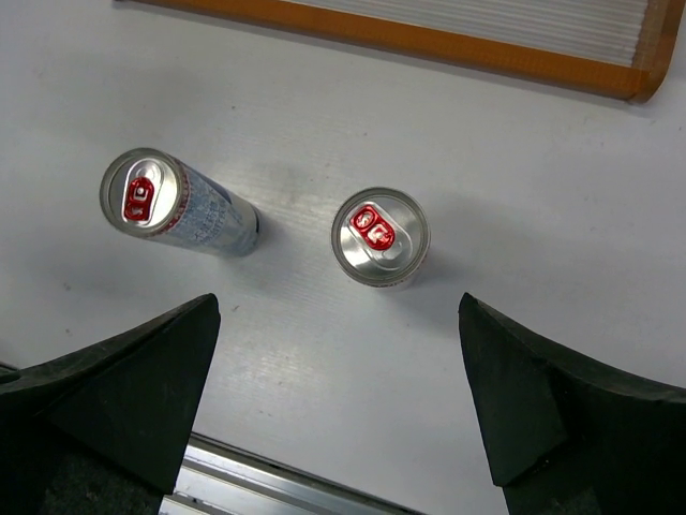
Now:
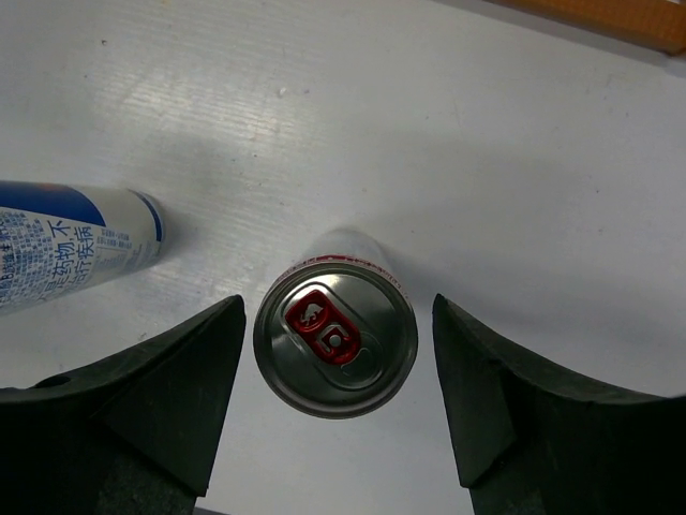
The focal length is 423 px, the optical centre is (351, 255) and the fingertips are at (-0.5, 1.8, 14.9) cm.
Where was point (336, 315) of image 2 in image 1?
[380, 220]
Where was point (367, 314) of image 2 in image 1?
[401, 222]
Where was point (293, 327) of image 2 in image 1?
[353, 226]
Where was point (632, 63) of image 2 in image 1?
[601, 108]
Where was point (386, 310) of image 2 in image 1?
[413, 220]
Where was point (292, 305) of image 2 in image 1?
[353, 214]
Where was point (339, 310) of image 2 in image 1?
[382, 217]
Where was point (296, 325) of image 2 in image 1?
[355, 224]
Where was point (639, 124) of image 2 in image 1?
[612, 150]
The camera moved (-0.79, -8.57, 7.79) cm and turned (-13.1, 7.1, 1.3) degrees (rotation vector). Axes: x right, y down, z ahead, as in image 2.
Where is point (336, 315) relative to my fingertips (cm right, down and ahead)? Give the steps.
Same point in image 1: (380, 220)
Lens distortion: small
Corrected for the turn = (380, 220) rotated by (13.1, -7.1, -1.3) degrees = (325, 119)
Parallax in y = 119 - 315 = -196 px
Pixels from centre = 119 - 255 = -136 px
Depth = (focal length · move down - pixels from centre · move ahead) / parallax = (423 · (-8.57) - (-136) · 7.79) / (-196) = (-3625.11 - (-1059.44)) / (-196) = -2565.67 / (-196) = 13.1 cm
Right of the camera = (x - centre x) · depth / focal length = (336 - 351) · 13.1 / 423 = -0.5 cm
Down from the camera = (y - centre y) · depth / focal length = (315 - 255) · 13.1 / 423 = 1.9 cm
From the fingertips = (right, down, depth) - fingertips = (-0.5, 1.9, 13.1) - (-0.5, 1.8, 14.9) = (0.0, 0.1, -1.8) cm
Between the fingers? maybe
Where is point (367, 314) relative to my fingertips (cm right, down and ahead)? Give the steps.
Same point in image 1: (401, 222)
Lens distortion: small
Corrected for the turn = (401, 222) rotated by (13.1, -7.1, -1.3) degrees = (347, 121)
Parallax in y = 121 - 314 = -193 px
Pixels from centre = 121 - 255 = -134 px
Depth = (focal length · move down - pixels from centre · move ahead) / parallax = (423 · (-8.57) - (-134) · 7.79) / (-193) = (-3625.11 - (-1043.86)) / (-193) = -2581.25 / (-193) = 13.4 cm
Right of the camera = (x - centre x) · depth / focal length = (367 - 351) · 13.4 / 423 = 0.5 cm
Down from the camera = (y - centre y) · depth / focal length = (314 - 255) · 13.4 / 423 = 1.9 cm
From the fingertips = (right, down, depth) - fingertips = (0.5, 1.9, 13.4) - (-0.5, 1.8, 14.9) = (1.0, 0.1, -1.5) cm
Between the fingers? maybe
